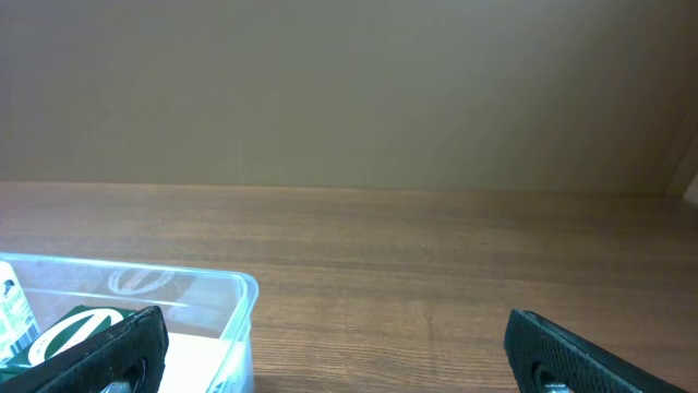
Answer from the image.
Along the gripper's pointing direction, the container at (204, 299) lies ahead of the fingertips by 137 mm.
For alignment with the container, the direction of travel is left.
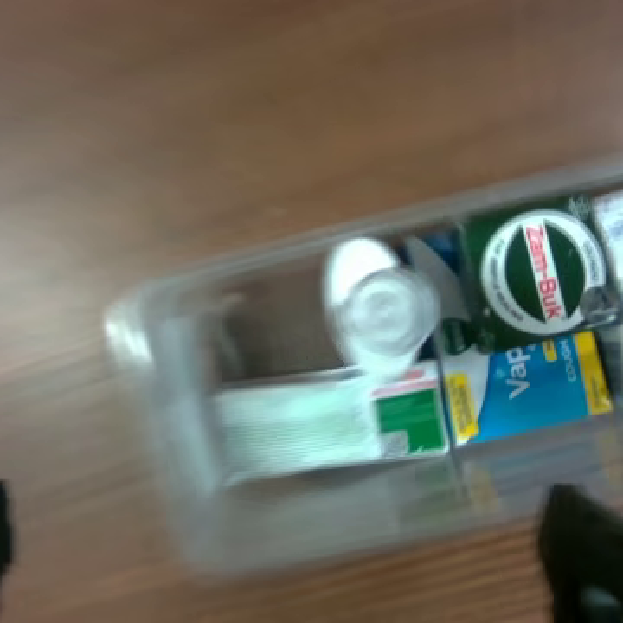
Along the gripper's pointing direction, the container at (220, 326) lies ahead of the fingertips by 236 mm.
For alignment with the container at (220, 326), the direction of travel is left.
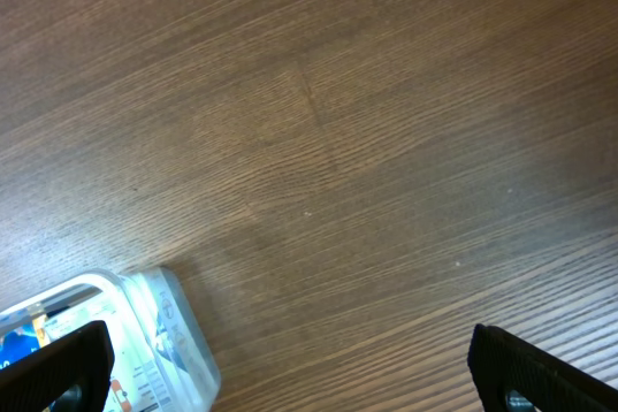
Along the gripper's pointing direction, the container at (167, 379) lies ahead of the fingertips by 106 mm.
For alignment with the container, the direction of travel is left.
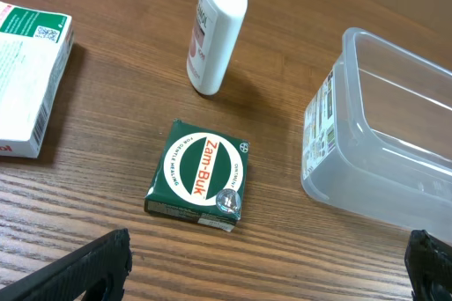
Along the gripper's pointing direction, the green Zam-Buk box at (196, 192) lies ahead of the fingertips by 84 mm.
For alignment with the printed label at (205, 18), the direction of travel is left.
